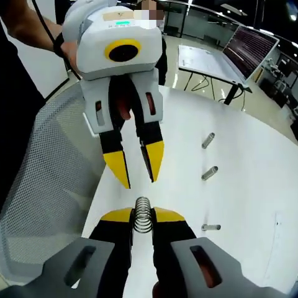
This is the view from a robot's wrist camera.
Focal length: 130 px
Is the gap between the camera and the spot at (85, 140) smaller than 60 centimetres? Write 1 for yes and 0 for no.
=> 1
Note to self: check how much farther the spot at (220, 212) is from the camera than the spot at (130, 76). Round it. Spell it out.
=> Thirteen centimetres
depth of the spot at (245, 193)
Round it. Spell it out.
=> Twenty-eight centimetres
Please verify whether the lens is less than 4 centimetres from the spot at (157, 215). Write 1 for yes and 0 for no.
=> 0
Next: the spot at (78, 224) or the spot at (107, 105), which is closer to the camera?
=> The spot at (107, 105)
Report the point-to-point distance between the spot at (85, 140) and the spot at (78, 224). Round it. Spell it out.
=> Twenty-two centimetres
